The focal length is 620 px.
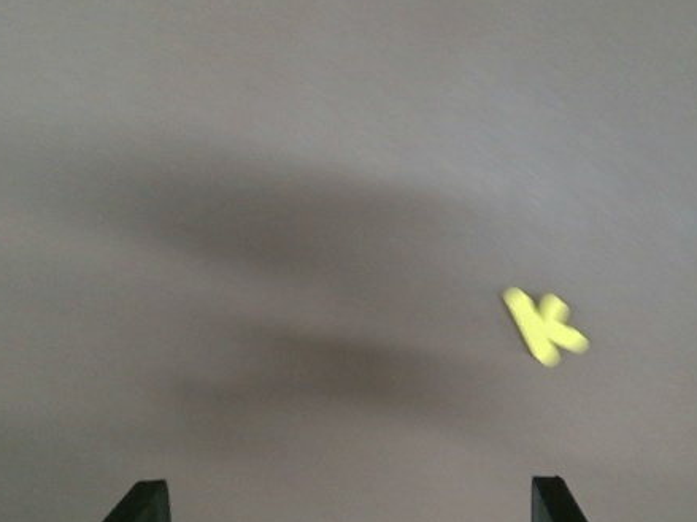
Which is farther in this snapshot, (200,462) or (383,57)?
(200,462)

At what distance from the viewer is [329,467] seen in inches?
10.84

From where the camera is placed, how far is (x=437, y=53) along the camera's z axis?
0.252 metres

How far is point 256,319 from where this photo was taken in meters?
0.270

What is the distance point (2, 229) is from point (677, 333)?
0.972ft

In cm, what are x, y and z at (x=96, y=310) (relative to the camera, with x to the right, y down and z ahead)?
(-11.0, 2.2, 27.6)

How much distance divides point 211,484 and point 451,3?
23.3 centimetres

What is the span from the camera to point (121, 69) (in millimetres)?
264

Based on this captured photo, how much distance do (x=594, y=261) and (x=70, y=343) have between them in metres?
0.231

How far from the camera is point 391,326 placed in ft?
0.872

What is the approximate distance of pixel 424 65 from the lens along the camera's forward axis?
25.3 cm

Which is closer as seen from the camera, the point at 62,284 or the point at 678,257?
the point at 678,257

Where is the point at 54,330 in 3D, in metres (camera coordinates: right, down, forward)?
(-0.129, 0.031, 0.279)

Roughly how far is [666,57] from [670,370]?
13.3cm

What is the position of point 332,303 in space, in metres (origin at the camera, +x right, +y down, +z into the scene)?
(-0.006, 0.019, 0.267)

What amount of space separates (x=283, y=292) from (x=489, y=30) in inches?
5.50

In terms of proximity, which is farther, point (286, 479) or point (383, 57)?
point (286, 479)

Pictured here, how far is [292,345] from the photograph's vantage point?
27.0 centimetres

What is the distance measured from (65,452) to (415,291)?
0.174 metres

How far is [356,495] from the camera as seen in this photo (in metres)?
0.276

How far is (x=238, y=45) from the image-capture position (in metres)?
0.258
